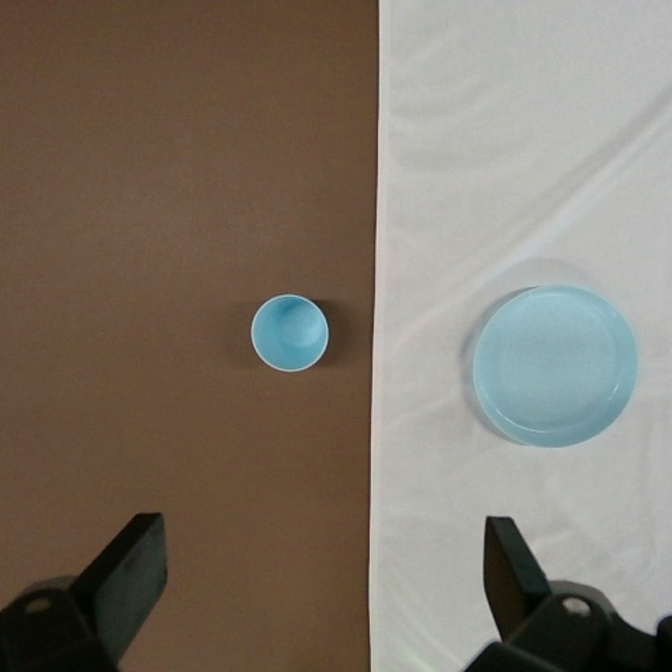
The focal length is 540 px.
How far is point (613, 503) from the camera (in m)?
0.644
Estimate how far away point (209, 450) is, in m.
0.642
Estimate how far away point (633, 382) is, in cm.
61.8
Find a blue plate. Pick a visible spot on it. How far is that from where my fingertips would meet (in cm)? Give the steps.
Where the fingertips would meet: pixel (324, 547), depth ≈ 16.4 cm
Blue plate: pixel (555, 364), depth ≈ 61.9 cm
Ahead = object depth - fingertip depth = 61.9 - 16.4 = 45.5 cm
Right of the fingertips ≈ 23.5 cm
Down from the fingertips ≈ -3.6 cm
Distance = sqrt(ahead^2 + right^2 + down^2) = sqrt(45.5^2 + 23.5^2 + (-3.6)^2) = 51.3 cm
